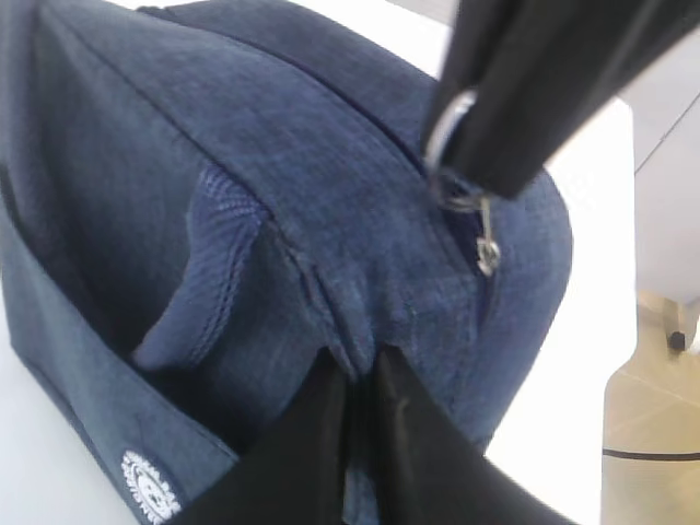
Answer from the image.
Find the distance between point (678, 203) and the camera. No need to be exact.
approx. 90 centimetres
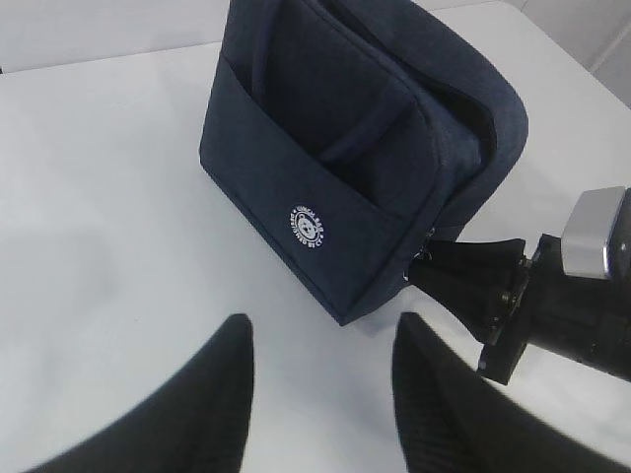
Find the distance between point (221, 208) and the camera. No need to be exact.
approx. 43 centimetres
